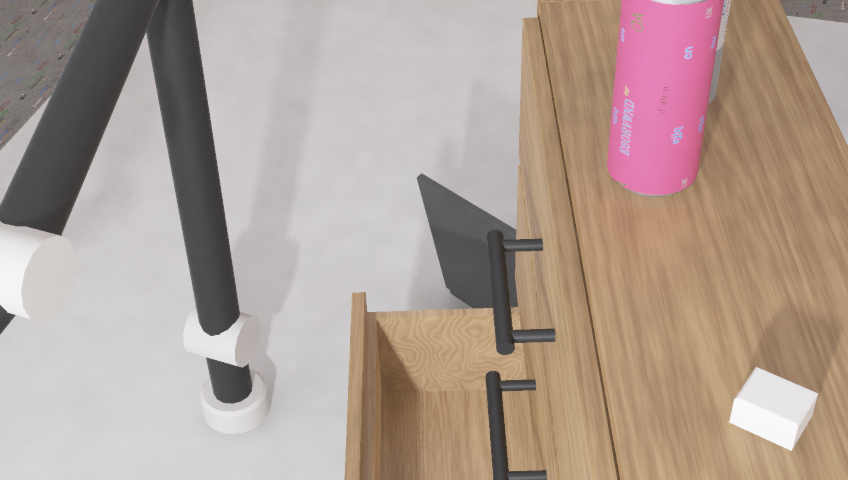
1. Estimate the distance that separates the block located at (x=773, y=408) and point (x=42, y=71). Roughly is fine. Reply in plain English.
Roughly 112 in.
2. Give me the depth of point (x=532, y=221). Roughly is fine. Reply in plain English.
It's roughly 33 in from the lens.
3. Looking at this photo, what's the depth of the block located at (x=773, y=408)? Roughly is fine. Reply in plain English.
About 22 in.
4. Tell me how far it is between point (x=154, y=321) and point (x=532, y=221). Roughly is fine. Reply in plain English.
27 in
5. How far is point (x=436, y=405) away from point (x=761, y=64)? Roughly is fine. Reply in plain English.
Best guess: 18 in.
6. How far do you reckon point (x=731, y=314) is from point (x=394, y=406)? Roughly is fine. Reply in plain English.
21 in or so.
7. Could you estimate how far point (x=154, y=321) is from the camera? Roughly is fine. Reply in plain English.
Point (x=154, y=321) sits about 56 in away.
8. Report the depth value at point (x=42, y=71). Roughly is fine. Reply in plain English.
It's about 122 in away.
